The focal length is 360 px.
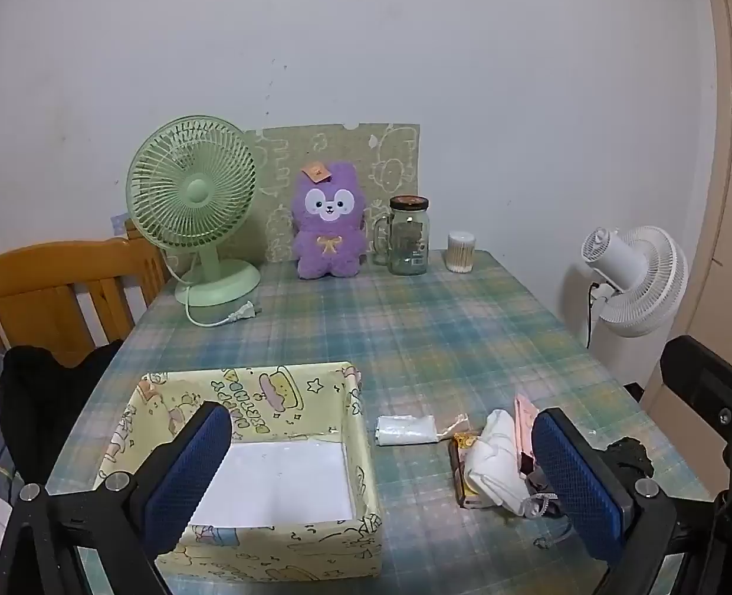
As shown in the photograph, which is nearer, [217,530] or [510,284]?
[217,530]

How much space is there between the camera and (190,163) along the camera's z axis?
46.2cm

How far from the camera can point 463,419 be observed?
338 mm

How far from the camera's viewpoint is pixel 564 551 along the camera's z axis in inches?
8.34

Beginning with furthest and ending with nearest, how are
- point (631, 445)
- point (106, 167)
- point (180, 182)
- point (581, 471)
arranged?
point (106, 167) → point (180, 182) → point (631, 445) → point (581, 471)

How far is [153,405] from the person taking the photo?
0.275 metres

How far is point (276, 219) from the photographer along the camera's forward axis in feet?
2.386

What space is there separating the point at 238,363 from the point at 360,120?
1.652 feet

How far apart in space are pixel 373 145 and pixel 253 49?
318mm

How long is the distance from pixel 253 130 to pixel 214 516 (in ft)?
2.124

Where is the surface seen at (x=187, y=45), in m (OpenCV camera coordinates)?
(-0.357, -0.496, 0.525)

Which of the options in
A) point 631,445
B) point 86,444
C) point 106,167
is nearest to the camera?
point 631,445

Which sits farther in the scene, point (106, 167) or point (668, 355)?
point (106, 167)

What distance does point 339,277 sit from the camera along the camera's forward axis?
68.4 centimetres

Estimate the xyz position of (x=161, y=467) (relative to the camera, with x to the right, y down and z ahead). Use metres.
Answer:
(-0.050, 0.041, 0.071)

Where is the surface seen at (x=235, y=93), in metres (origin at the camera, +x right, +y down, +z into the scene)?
(-0.258, -0.396, 0.594)

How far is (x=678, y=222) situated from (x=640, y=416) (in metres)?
0.969

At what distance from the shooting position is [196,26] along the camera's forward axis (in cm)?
50.9

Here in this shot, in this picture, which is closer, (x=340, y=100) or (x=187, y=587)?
(x=187, y=587)

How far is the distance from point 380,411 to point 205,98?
645mm

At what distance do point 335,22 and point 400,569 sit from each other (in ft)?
2.680

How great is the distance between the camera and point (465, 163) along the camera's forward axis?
2.368ft

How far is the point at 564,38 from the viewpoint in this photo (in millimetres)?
591
